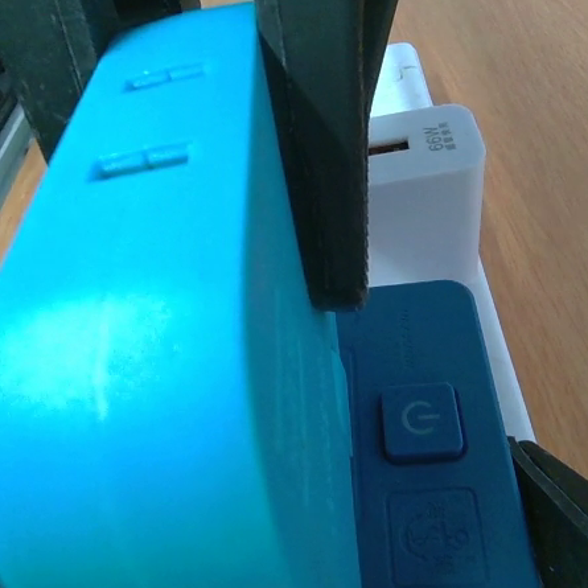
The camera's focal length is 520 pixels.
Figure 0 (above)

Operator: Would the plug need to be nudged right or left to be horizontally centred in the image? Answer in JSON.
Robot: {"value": "right"}
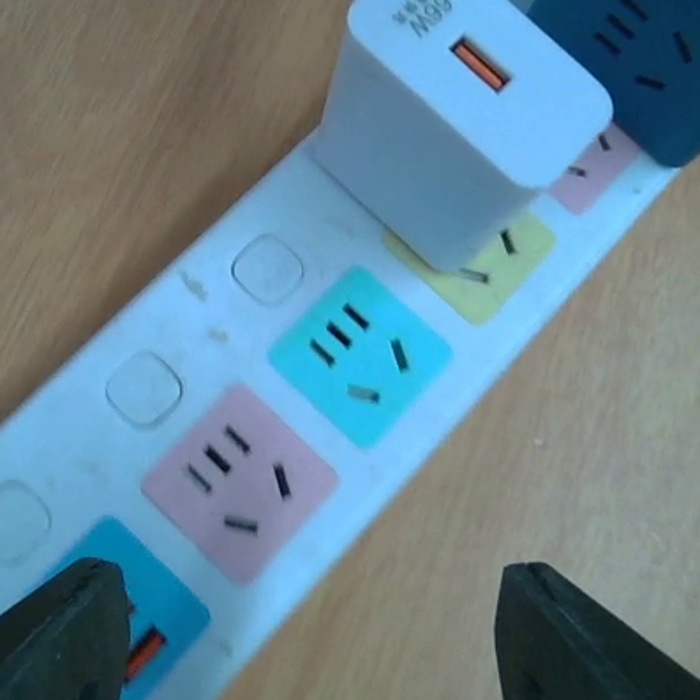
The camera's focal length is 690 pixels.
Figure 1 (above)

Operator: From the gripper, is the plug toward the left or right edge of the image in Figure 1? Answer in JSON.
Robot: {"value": "right"}
